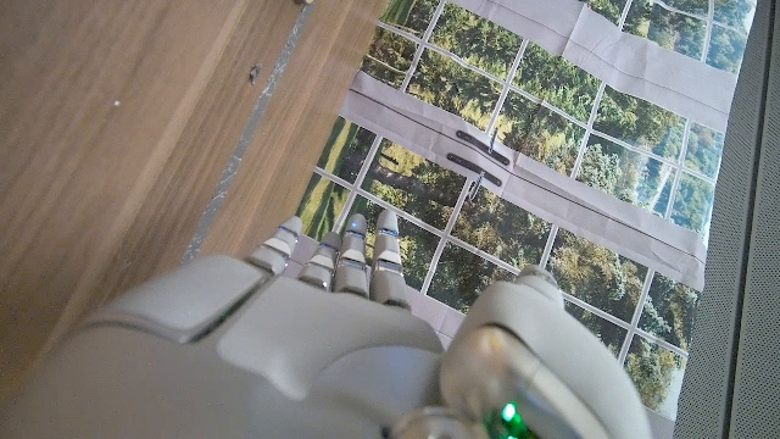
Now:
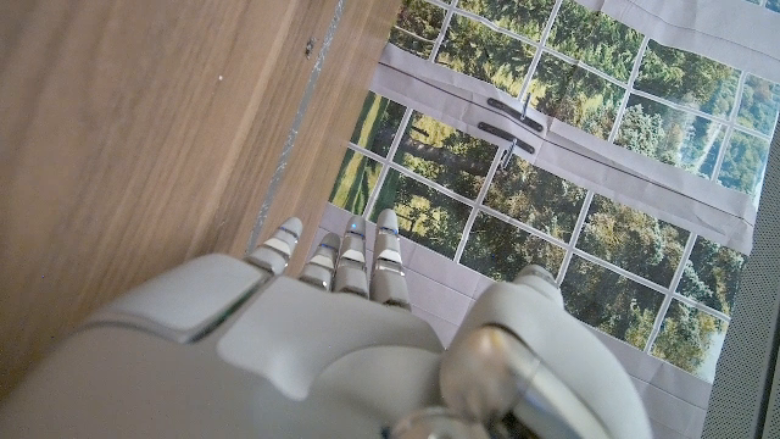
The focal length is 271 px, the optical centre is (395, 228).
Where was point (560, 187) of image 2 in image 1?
[526, 220]
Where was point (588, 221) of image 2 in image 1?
[553, 254]
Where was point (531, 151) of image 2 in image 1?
[499, 184]
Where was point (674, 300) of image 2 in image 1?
[636, 336]
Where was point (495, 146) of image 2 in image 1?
[463, 177]
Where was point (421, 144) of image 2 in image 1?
[390, 172]
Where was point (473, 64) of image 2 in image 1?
[443, 96]
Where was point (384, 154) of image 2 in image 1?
[352, 180]
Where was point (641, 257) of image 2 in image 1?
[604, 292]
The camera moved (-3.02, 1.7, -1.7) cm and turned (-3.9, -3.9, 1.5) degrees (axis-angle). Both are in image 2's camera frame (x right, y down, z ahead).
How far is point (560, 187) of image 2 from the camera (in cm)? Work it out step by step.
Same point in image 1: (526, 220)
Lens distortion: small
Corrected for the turn = (526, 220) rotated by (3.9, 3.9, -1.5) degrees = (550, 197)
Parallax in x = 550 − 560 = -10 px
Pixels from centre = 550 − 395 = 155 px
Depth = (focal length × move right − pixels from centre × move ahead) ÷ parallax = (271 × (-3.02) − 155 × (-1.7)) ÷ (-10) = (-818.42 − (-263.5)) ÷ (-10) = -554.92 ÷ (-10) = 55.5 cm
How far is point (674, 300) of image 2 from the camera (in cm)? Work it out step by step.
Same point in image 1: (636, 336)
Lens distortion: small, but non-square pixels can throw off triangulation
Estimated depth ≈ 52.5 cm
